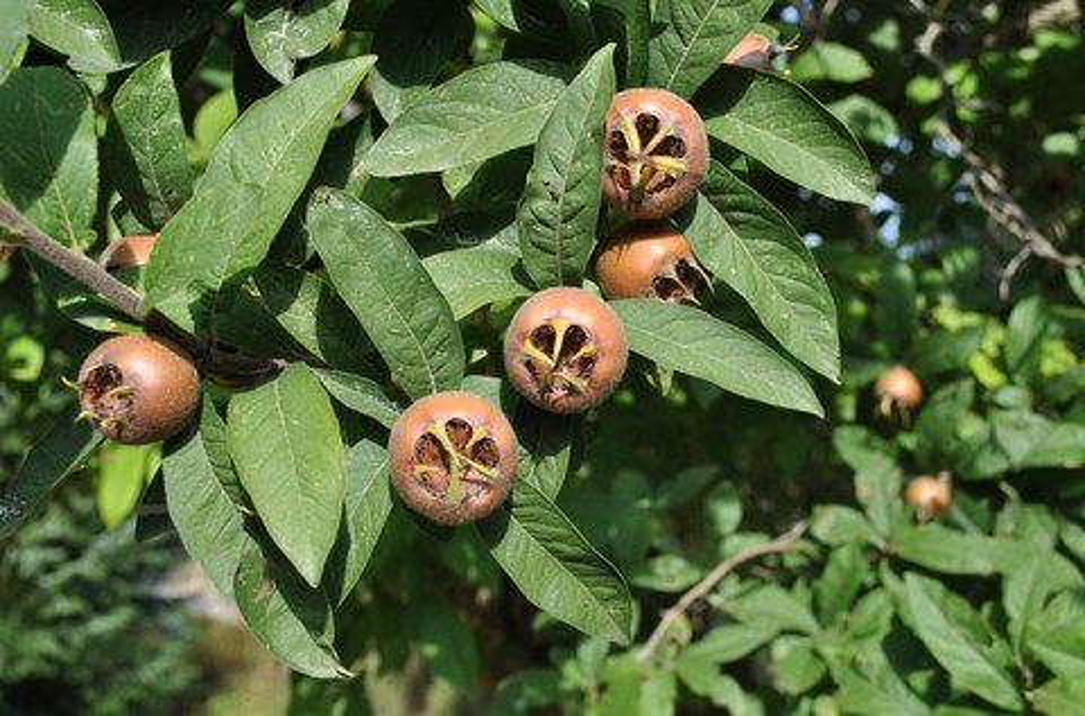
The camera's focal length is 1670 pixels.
what length is the green leaf at (254,175)
Options: 10 centimetres | 15 centimetres | 7 centimetres
10 centimetres
Determine the physical width of the ripe medlar fruit at (453,457). Round it.
4 centimetres.
So how far is the ripe medlar fruit at (453,457) from the green leaf at (254,175)?
Options: 16 centimetres | 24 centimetres | 8 centimetres | 11 centimetres
11 centimetres
Is the green leaf at (254,175) farther from the camera than the thin twig at (715,581), or is it the other way around?
Options: the thin twig | the green leaf
the thin twig
How far off is the thin twig at (715,581) from the fruit calyx at (455,459)?
Options: 25 centimetres | 44 centimetres
44 centimetres
